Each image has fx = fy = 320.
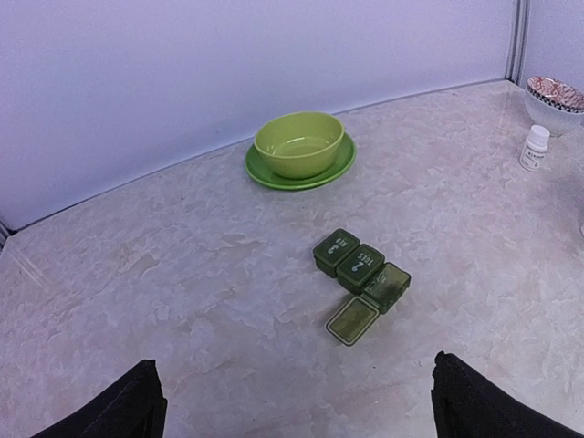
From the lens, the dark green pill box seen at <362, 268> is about 27 cm away.
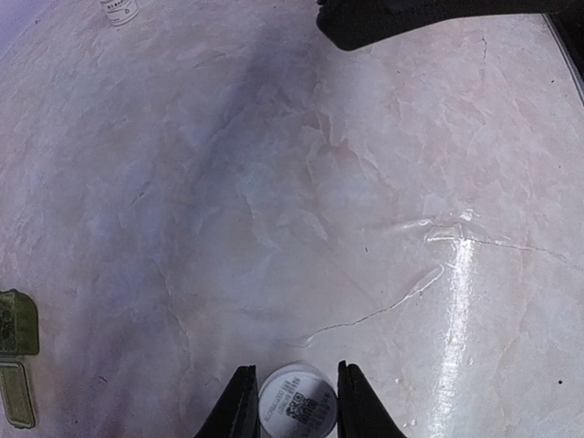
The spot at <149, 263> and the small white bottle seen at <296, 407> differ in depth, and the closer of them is the small white bottle seen at <296, 407>.
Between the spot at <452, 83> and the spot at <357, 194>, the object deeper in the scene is the spot at <452, 83>.
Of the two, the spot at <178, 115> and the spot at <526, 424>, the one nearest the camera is the spot at <526, 424>.
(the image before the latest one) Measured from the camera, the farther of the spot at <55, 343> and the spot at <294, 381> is the spot at <55, 343>.
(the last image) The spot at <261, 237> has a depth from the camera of 16 cm.
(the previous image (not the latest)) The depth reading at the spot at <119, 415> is 7 cm.
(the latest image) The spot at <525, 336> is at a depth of 13 cm.
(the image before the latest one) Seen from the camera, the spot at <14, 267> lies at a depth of 39 cm.
